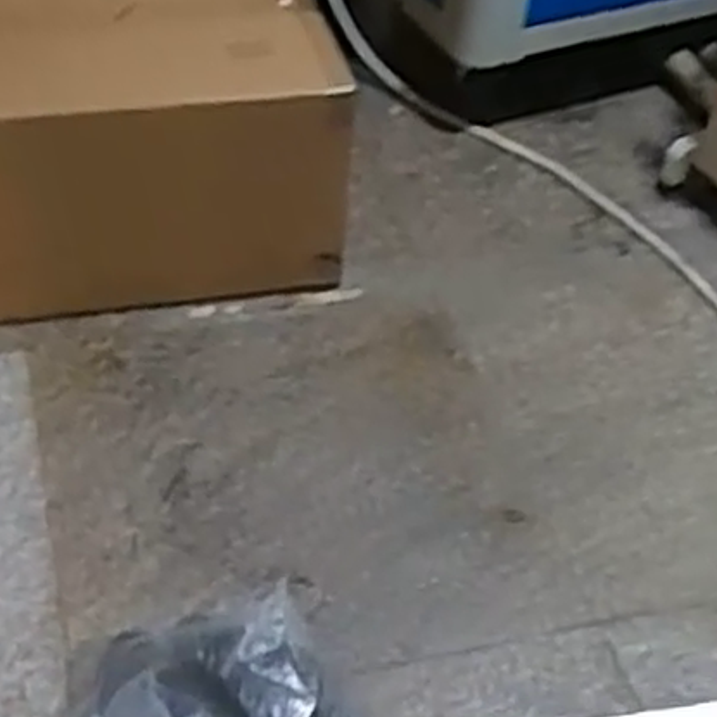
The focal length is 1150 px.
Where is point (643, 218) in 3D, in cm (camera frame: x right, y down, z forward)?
(49.2, -24.0, 201.4)

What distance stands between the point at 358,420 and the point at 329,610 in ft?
1.105

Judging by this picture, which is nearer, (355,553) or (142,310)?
(355,553)

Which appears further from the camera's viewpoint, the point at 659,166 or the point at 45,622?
the point at 659,166

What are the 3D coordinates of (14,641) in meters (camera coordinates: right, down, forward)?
(-0.397, 0.326, 1.298)

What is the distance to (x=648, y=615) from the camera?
138.1cm

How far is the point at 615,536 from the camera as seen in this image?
4.716 feet

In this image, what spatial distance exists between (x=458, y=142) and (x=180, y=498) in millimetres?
942

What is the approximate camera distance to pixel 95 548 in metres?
1.403

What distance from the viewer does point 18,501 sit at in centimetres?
141.5

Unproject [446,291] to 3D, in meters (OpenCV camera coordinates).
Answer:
(0.132, -0.100, 1.740)

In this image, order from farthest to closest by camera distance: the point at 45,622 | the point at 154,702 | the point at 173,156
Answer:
the point at 173,156
the point at 45,622
the point at 154,702

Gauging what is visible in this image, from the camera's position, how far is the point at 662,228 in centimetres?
198.7

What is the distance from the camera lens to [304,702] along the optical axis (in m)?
0.989

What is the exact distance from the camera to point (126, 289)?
169.2 cm

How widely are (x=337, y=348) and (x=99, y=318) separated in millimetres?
354

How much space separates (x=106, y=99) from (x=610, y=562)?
87.3cm

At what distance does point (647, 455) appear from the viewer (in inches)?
60.25

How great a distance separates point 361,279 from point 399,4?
0.518m

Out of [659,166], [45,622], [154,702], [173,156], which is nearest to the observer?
[154,702]

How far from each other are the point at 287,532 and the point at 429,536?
7.02 inches

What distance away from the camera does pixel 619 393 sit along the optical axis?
1670mm

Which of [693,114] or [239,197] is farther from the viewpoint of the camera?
[693,114]
